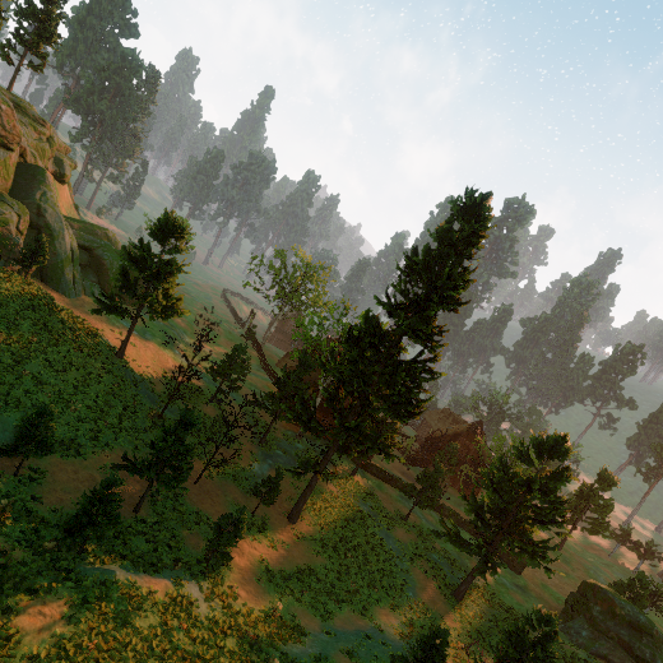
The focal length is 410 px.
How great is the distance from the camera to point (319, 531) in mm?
28545

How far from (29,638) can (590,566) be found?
58.3 m

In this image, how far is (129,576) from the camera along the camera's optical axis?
15.2 meters

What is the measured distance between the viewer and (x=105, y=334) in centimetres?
3299

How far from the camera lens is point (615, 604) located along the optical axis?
97.2 feet

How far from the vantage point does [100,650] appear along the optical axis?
11928 millimetres

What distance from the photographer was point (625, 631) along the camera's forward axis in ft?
93.2

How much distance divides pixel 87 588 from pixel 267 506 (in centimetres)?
1548

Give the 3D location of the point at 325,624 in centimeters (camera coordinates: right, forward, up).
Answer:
(-33, 2098, -1590)

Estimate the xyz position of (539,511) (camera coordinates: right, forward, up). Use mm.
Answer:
(13461, 25978, -11780)

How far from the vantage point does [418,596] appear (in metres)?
27.0

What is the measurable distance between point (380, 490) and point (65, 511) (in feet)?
92.4

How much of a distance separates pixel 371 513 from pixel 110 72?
8609 centimetres

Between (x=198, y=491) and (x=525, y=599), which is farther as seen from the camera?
(x=525, y=599)

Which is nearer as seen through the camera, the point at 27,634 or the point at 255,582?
the point at 27,634

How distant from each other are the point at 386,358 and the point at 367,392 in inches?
102

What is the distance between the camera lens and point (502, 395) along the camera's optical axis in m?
77.0

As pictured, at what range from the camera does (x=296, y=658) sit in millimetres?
17202

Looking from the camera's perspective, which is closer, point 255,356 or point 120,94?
point 255,356

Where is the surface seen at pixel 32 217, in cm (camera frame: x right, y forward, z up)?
(-2439, 3335, 914)

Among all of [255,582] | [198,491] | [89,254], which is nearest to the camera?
[255,582]

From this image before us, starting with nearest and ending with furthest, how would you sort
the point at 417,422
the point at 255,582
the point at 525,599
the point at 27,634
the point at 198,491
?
the point at 27,634, the point at 255,582, the point at 198,491, the point at 525,599, the point at 417,422

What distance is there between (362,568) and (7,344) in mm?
26145
